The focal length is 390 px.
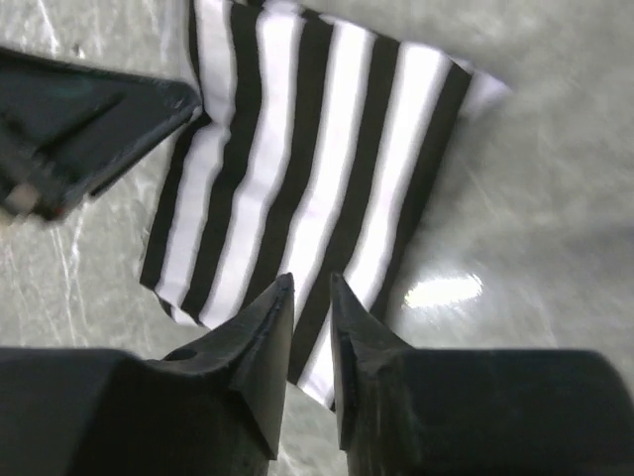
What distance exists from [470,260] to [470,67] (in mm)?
93

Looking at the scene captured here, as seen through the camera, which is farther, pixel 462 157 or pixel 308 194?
pixel 308 194

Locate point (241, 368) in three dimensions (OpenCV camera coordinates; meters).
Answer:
(-0.015, 0.024, 0.071)

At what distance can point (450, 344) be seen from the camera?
212 millimetres

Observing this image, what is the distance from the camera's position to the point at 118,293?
1.200 feet

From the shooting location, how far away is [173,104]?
191 millimetres

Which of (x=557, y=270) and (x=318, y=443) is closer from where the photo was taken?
(x=557, y=270)

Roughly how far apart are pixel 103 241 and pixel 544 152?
1.184 feet

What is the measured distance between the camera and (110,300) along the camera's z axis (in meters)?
0.375

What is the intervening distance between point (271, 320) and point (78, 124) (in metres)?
0.137

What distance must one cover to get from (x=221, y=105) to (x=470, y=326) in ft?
0.628

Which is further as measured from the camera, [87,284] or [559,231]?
[87,284]

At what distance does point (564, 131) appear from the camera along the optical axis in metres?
0.167

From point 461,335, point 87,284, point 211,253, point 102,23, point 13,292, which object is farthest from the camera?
point 13,292

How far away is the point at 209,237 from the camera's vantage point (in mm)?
250

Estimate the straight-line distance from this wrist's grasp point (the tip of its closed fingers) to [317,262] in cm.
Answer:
8.0

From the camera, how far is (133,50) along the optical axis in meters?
0.291

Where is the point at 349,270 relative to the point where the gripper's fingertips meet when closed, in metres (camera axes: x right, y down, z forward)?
(0.019, 0.002, 0.079)

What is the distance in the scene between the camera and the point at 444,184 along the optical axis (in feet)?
0.646

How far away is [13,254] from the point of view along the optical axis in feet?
1.518

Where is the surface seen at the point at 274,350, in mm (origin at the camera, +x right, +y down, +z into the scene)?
(-14, 32, 110)

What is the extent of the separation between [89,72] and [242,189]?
9.6 centimetres

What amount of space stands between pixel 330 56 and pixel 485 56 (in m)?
0.076

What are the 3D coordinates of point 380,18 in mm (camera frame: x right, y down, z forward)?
(28, -110, 196)

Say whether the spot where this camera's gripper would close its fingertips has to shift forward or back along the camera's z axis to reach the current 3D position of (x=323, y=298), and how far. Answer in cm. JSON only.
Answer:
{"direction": "forward", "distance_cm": 8.2}

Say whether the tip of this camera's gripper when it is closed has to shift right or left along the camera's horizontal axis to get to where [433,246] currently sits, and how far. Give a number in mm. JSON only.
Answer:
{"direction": "right", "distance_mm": 63}

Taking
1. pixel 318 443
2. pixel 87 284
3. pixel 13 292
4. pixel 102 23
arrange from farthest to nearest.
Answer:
pixel 13 292 → pixel 87 284 → pixel 102 23 → pixel 318 443
